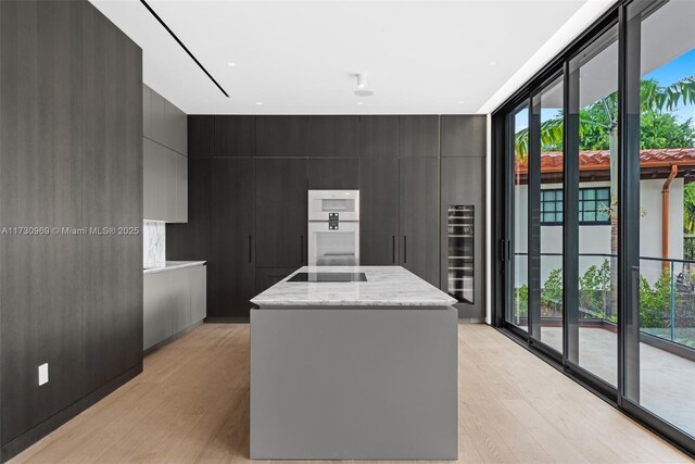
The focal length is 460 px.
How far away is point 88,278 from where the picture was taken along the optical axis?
2988 millimetres

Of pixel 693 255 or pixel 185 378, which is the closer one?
pixel 693 255

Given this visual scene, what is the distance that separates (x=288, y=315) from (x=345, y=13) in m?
2.06

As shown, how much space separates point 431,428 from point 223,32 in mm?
2979

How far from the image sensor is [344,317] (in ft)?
7.52

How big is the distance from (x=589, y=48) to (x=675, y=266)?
1.84m

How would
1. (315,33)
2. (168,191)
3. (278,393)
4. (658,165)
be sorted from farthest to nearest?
(168,191) > (315,33) > (658,165) > (278,393)

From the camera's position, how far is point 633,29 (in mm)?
2889

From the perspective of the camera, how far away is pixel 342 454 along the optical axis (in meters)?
2.28

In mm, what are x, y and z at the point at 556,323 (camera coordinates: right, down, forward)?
(1840, 803, 4059)

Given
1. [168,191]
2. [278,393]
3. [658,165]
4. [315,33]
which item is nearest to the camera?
[278,393]

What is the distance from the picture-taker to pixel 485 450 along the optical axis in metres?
2.39

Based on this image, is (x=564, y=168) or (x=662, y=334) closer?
(x=662, y=334)

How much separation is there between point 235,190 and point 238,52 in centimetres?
225

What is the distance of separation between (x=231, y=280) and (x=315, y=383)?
12.1 ft

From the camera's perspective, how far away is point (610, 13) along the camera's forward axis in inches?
121

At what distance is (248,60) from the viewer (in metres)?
3.93

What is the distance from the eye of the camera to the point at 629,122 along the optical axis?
292 centimetres

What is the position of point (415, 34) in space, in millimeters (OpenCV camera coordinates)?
(501, -1460, 3406)

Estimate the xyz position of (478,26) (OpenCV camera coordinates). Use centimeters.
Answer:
(93, -146, 329)

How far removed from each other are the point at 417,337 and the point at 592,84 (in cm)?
254

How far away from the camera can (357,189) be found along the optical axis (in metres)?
5.74

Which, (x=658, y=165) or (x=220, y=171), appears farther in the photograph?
(x=220, y=171)
